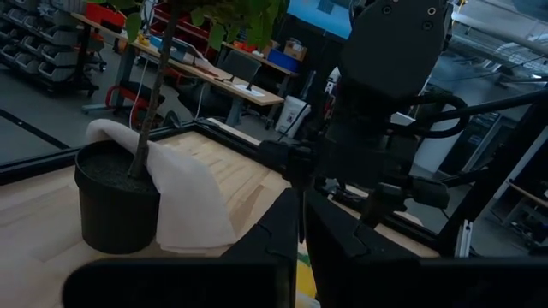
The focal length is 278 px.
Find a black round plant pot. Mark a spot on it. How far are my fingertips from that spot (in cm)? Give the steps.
Where the fingertips would meet: at (301, 204), depth ~ 11.0 cm
Black round plant pot: at (115, 205), depth ~ 29.4 cm
Forward = object depth - fingertip depth = 29.4 - 11.0 = 18.4 cm
Right of the fingertips ~ -18.1 cm
Down from the fingertips ~ 3.4 cm
Straight-line distance = sqrt(forward**2 + right**2 + down**2) = sqrt(18.4**2 + (-18.1)**2 + 3.4**2) = 26.0 cm
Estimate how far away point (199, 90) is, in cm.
321.8
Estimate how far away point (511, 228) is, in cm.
445.1
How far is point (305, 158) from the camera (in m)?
0.289
